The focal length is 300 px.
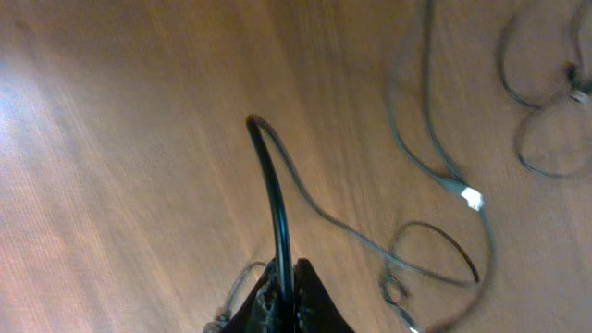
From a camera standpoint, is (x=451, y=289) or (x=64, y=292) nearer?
(x=64, y=292)

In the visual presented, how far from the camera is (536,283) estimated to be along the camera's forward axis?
1.176ft

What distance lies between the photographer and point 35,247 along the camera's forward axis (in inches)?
9.52

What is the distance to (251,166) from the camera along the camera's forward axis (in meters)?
0.28

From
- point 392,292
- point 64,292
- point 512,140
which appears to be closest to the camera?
point 64,292

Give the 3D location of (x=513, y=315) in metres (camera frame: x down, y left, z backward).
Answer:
(0.176, -0.257, -0.352)

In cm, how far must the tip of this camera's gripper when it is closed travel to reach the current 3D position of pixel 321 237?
20.5

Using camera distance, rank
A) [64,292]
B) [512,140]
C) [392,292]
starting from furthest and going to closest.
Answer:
[512,140] → [392,292] → [64,292]

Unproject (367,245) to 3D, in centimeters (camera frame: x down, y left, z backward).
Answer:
(8.0, -7.3, -30.7)

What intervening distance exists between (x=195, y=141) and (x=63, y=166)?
4.21 inches

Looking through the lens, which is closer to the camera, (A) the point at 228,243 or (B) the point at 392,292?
(A) the point at 228,243

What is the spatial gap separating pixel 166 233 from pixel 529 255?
1.330 ft

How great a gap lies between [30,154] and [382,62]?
322 mm

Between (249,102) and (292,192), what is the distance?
9.4 cm

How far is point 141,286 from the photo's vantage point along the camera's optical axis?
0.855ft

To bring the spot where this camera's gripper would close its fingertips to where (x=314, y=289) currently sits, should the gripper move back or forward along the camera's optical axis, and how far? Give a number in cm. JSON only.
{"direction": "back", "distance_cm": 2.3}

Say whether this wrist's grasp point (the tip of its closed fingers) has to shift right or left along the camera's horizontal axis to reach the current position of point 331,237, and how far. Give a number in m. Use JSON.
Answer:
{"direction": "right", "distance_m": 0.035}

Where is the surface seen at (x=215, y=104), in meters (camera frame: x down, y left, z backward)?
(-0.056, 0.073, -0.269)

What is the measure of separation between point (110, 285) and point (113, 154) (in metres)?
0.11

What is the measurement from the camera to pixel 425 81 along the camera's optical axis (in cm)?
31.5

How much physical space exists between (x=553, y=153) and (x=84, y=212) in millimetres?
501

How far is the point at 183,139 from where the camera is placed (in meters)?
0.26

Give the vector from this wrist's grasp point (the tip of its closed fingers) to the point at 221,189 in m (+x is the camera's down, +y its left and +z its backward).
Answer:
(-0.014, 0.067, -0.178)

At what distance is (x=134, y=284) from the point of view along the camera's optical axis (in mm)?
259

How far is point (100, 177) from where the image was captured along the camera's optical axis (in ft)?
0.82

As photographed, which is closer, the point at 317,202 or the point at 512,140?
the point at 317,202

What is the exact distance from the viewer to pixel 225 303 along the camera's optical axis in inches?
10.91
